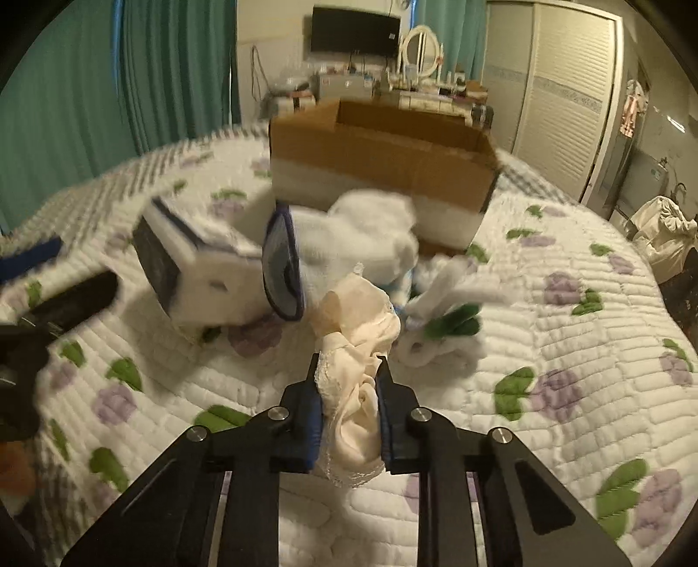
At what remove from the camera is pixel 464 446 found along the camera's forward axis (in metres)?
0.07

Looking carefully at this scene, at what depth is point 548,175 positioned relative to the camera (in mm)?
1630

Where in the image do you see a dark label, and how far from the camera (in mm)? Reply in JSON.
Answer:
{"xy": [161, 261], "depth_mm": 129}

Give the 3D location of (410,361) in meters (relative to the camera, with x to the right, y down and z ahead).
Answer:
(0.039, 0.044, 0.165)

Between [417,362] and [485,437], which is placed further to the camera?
[417,362]

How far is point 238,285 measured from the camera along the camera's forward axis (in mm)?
147

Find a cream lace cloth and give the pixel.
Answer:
(356, 332)

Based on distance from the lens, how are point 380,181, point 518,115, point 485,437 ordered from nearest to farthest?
point 485,437, point 380,181, point 518,115

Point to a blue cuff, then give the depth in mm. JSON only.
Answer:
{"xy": [349, 236], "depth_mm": 147}

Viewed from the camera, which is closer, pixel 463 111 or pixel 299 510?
pixel 299 510

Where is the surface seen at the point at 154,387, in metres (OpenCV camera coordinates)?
(-0.143, 0.070, 0.151)

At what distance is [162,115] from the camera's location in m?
1.36

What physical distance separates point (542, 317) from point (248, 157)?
1.485 ft

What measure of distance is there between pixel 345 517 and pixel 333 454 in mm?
60

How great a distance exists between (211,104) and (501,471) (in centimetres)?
236.8

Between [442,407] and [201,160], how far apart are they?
0.49 meters

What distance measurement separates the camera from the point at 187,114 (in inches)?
57.71

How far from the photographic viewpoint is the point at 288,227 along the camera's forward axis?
128 millimetres

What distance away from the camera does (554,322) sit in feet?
0.59

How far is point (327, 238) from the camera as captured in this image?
136mm
